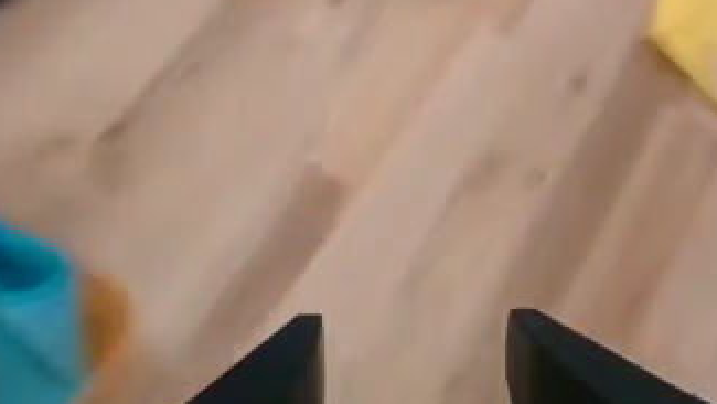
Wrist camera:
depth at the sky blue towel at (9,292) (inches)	11
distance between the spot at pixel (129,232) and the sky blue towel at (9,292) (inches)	4
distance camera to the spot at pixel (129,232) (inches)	14
